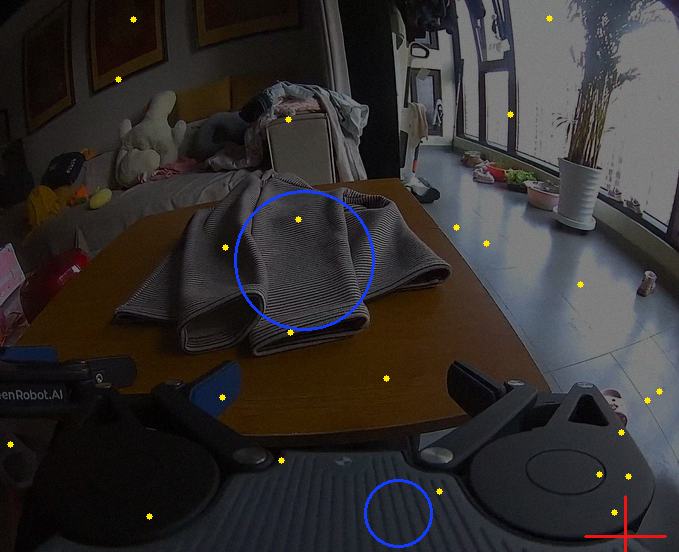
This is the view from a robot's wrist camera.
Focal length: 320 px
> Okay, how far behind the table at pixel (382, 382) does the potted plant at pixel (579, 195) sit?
47.7 inches
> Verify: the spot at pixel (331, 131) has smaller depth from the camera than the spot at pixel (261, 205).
no
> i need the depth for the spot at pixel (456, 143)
146.2 inches
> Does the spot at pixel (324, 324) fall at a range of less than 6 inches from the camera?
no
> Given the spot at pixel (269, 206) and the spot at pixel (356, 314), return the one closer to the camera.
the spot at pixel (356, 314)
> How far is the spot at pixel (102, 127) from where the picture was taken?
61.6 inches
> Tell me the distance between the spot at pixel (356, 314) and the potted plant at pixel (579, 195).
74.7 inches
